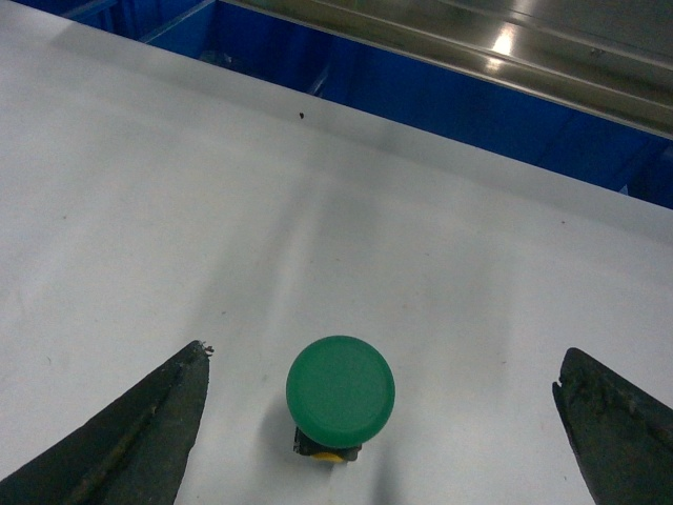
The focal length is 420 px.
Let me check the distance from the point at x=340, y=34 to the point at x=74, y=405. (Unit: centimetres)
24.8 centimetres.
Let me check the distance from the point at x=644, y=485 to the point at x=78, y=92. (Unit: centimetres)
37.9 centimetres.
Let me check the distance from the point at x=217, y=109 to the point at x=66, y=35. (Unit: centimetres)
14.8 centimetres.
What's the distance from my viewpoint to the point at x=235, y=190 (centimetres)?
27.8 centimetres.
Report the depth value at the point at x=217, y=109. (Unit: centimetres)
31.3 centimetres.
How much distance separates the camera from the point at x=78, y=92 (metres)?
0.308 metres.
